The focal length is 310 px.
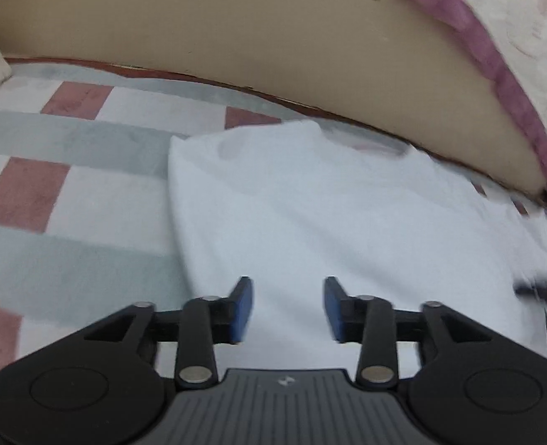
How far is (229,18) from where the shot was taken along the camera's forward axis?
30.2 cm

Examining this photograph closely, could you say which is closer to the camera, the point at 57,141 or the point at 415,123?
the point at 57,141

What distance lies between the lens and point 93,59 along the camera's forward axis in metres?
0.315

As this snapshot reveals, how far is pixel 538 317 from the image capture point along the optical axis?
339 millimetres

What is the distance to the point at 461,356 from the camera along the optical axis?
6.2 centimetres

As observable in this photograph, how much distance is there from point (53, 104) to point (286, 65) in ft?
0.928

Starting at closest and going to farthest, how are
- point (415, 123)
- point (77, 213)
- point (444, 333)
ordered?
1. point (444, 333)
2. point (77, 213)
3. point (415, 123)

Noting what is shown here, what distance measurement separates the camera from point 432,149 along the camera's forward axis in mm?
480

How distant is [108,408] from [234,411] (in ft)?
0.086

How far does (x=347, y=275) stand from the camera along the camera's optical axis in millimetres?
250

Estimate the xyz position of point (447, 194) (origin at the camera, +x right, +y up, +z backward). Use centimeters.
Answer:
(25.5, 4.1, -40.3)

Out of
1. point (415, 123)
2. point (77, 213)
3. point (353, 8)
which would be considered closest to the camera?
point (77, 213)

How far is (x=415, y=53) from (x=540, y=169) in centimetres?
51.6

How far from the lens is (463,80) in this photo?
36.9 cm

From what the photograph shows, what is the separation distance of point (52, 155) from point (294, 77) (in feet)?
0.985

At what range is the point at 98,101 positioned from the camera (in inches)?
10.88

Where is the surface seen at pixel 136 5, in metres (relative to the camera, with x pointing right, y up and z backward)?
(-0.163, 0.253, -0.271)

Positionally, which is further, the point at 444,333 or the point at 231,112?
the point at 231,112

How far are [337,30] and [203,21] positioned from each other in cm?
16.1

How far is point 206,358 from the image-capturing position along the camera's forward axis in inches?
2.76

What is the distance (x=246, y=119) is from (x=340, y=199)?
0.458 ft

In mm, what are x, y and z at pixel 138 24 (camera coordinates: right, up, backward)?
(-164, 237, -291)
